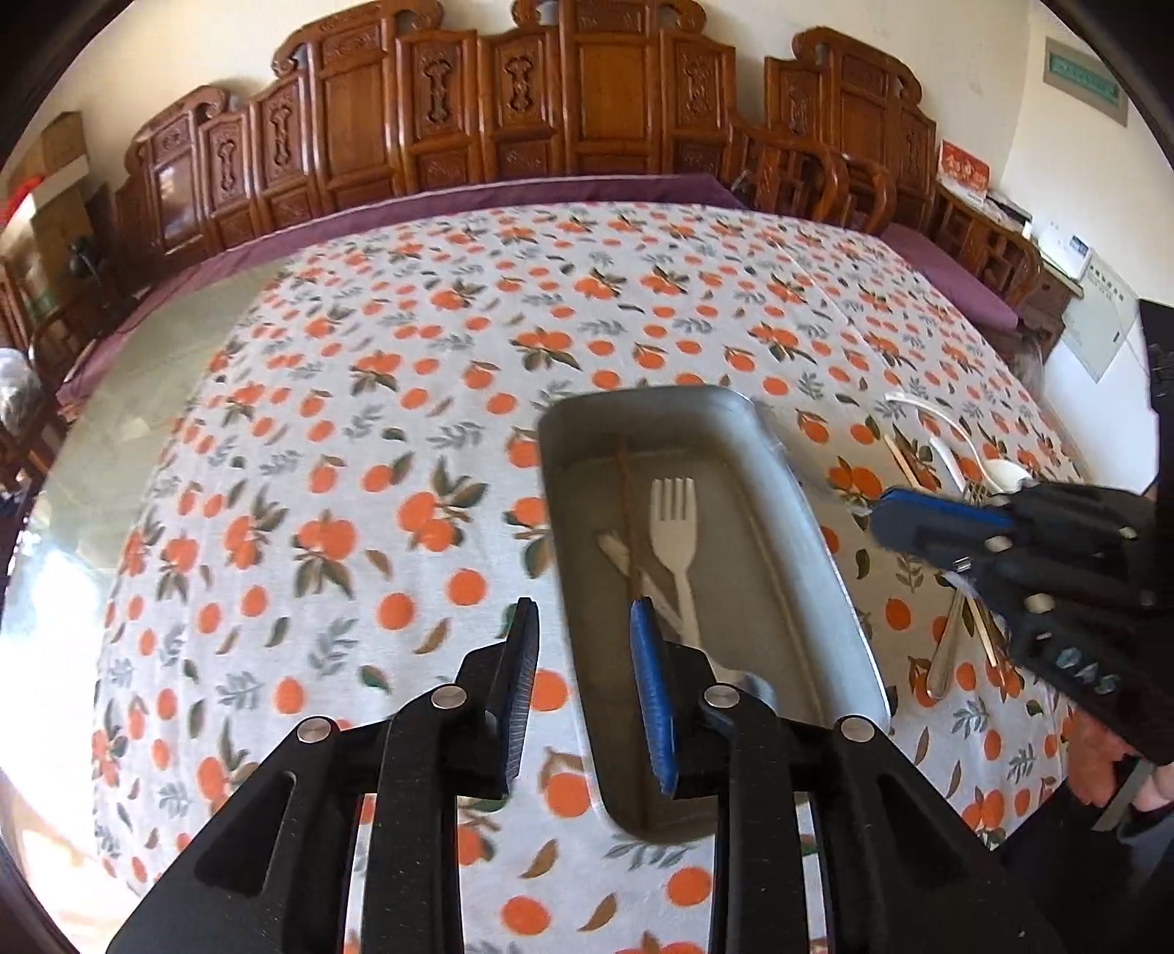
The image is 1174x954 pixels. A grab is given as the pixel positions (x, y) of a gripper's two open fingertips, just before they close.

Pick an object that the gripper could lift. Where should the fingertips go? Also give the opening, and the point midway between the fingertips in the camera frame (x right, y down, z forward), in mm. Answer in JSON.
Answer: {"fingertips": [[622, 526], [711, 512]], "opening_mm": 52, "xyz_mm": [45, 11, 244]}

